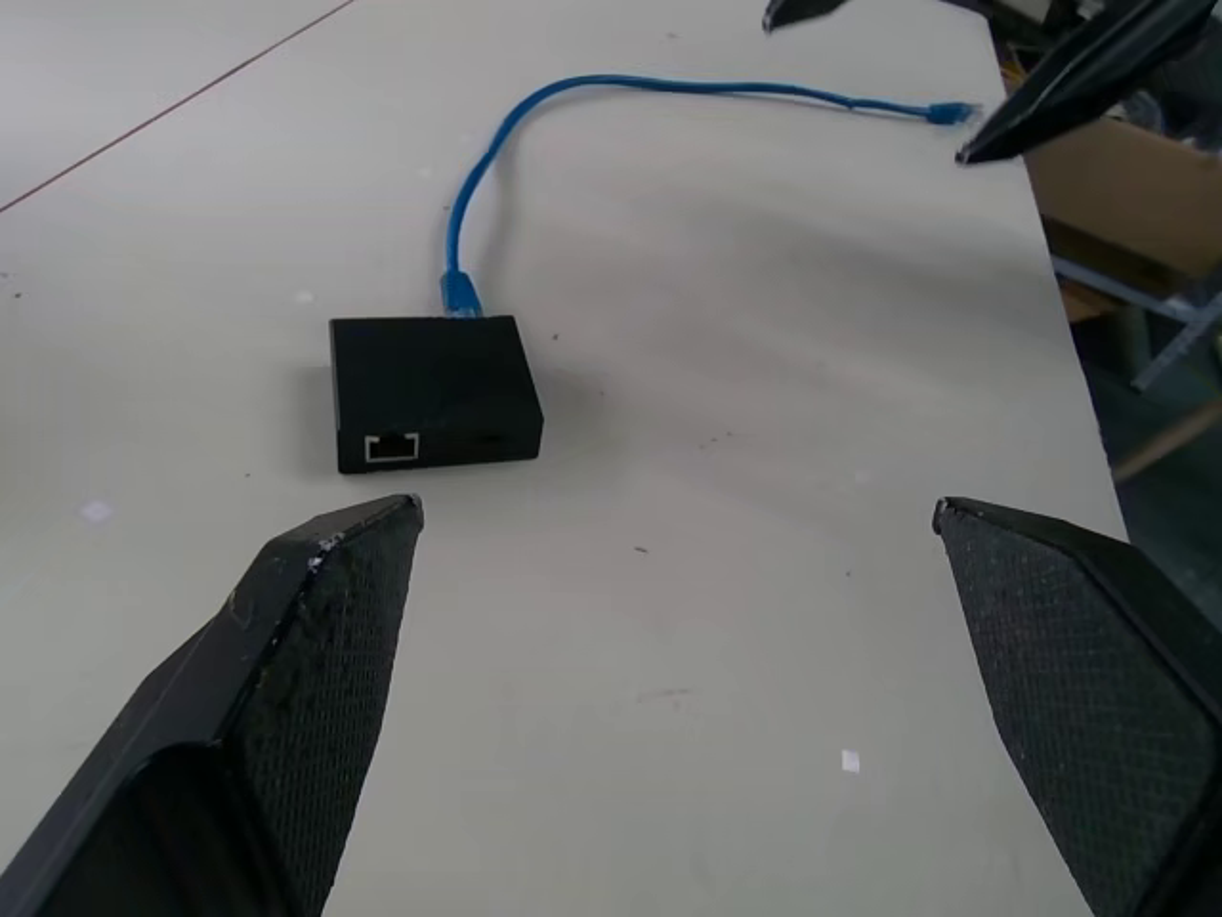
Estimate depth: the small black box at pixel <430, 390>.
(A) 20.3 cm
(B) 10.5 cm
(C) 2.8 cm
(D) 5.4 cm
(A) 20.3 cm
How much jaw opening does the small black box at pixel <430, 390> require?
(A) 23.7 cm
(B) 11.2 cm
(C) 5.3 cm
(C) 5.3 cm
